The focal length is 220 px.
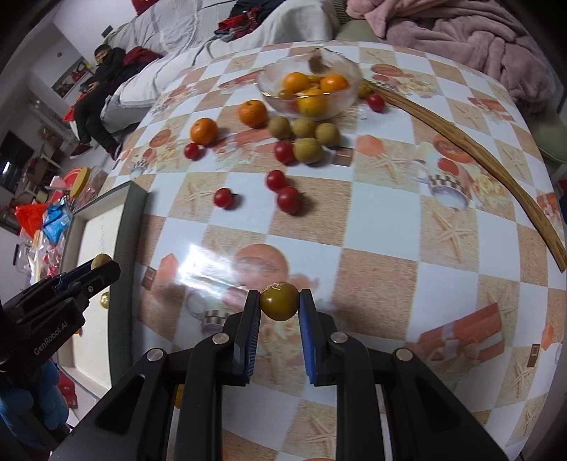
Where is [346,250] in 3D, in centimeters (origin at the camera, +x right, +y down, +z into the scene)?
(5.4, 0.7, 16.9)

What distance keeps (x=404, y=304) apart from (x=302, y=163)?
159 millimetres

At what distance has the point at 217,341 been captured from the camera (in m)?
0.072

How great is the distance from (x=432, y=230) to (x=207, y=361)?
0.611ft

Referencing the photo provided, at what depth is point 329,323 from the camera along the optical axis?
88 millimetres

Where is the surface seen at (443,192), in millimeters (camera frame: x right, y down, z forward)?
(156, -47, 158)

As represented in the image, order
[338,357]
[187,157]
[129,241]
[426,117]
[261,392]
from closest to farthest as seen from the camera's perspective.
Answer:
[338,357], [261,392], [426,117], [129,241], [187,157]

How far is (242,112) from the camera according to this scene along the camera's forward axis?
0.741 feet

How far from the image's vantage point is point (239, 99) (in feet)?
0.913

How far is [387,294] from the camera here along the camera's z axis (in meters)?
0.148

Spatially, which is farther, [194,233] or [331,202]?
[194,233]

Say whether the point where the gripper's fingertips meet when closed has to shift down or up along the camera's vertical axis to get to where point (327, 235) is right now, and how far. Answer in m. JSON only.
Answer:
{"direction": "up", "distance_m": 0.042}

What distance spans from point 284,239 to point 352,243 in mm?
57

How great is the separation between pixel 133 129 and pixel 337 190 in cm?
218.9

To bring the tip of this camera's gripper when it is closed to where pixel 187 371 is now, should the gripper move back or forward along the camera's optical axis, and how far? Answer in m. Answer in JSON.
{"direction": "back", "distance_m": 0.075}

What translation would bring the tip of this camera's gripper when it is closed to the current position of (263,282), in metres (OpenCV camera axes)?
(-0.013, -0.004, 0.049)

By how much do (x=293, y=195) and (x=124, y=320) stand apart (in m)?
0.229

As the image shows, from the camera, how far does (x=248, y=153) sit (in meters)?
0.231

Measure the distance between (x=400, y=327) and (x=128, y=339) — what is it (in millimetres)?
276

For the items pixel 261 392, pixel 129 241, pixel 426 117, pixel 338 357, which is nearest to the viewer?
pixel 338 357

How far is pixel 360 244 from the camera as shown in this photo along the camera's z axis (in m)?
0.167

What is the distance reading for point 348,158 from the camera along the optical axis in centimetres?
19.6

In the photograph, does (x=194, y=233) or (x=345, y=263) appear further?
(x=194, y=233)

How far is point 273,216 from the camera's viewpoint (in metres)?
0.196

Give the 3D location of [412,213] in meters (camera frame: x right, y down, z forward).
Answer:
(0.116, -0.025, 0.162)

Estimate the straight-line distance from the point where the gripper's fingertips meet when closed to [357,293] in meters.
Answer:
0.065

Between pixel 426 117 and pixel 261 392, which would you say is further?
pixel 426 117
